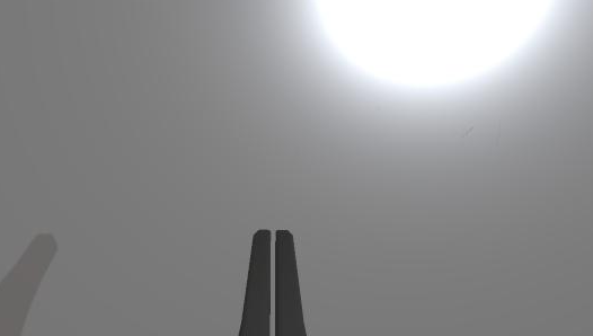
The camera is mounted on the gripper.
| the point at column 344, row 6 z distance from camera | 27.8cm |
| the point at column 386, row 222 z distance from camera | 29.3cm |
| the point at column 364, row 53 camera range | 28.2cm |
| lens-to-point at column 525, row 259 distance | 30.4cm |
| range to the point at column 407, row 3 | 28.1cm |
